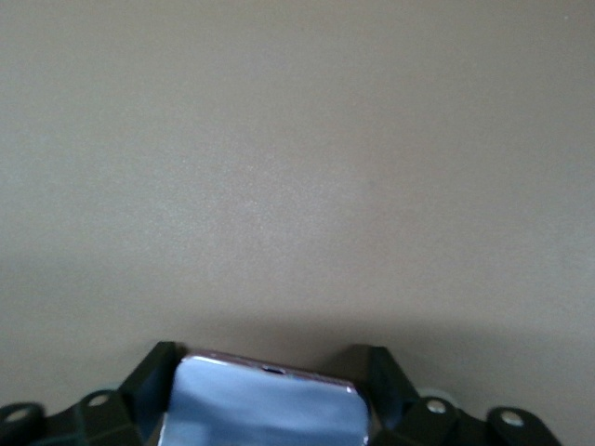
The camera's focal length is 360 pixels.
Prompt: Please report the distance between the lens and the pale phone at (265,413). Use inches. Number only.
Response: 4.9

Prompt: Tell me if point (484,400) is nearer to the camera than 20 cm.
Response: yes

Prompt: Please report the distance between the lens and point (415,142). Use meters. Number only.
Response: 0.160

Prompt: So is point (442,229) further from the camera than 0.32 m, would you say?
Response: no

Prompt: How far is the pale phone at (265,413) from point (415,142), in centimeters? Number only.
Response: 12.5

